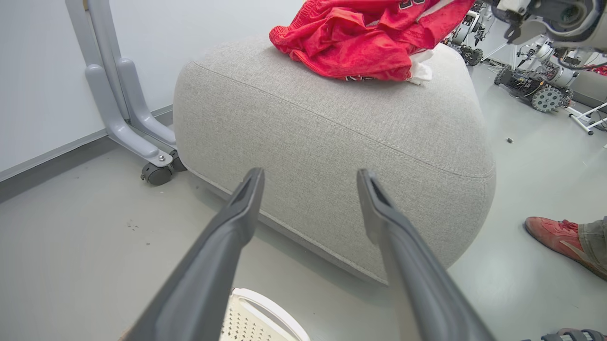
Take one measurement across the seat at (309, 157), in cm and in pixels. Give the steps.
Real span ≈ 52.0 cm
Opposite edges: (178, 150), (495, 168)
Span in pixels = √((495 - 178)² + (168 - 150)²) = 318 px
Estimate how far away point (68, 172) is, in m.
0.533
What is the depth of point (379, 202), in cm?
8.4
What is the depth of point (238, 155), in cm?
37.0
